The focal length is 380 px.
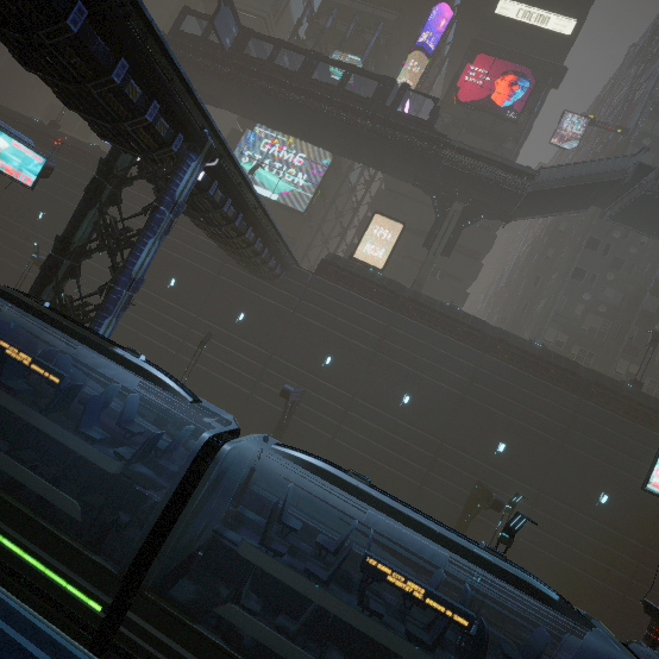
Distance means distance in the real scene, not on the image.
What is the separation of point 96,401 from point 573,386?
24569 mm

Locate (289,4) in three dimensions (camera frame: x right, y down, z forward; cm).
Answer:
(-516, -4209, 5081)

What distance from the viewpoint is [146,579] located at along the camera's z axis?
6.25 m

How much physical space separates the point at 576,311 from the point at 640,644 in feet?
90.2

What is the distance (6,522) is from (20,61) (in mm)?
10746

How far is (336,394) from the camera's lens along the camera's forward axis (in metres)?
24.0

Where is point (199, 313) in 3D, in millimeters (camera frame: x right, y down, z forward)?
(-9004, -1065, 26407)

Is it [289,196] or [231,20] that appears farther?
[289,196]

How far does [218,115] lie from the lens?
4625cm

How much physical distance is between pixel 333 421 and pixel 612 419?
16164mm

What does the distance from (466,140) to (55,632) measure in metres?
43.6

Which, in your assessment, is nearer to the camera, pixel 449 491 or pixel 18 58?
pixel 18 58

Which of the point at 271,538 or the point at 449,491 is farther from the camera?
the point at 449,491

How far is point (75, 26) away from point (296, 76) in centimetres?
2427

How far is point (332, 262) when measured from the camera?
1023 inches

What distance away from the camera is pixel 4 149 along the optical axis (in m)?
15.1

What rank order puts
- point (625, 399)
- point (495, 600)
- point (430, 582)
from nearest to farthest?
1. point (430, 582)
2. point (495, 600)
3. point (625, 399)

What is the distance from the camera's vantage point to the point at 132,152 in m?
12.1

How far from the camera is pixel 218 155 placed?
14652 mm

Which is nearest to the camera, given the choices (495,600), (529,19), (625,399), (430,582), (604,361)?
(430,582)

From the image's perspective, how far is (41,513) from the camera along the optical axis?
7403 mm

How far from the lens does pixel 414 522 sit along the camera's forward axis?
6.89 m

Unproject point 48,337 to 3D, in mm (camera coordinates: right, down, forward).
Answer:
(-19407, 578, 26325)
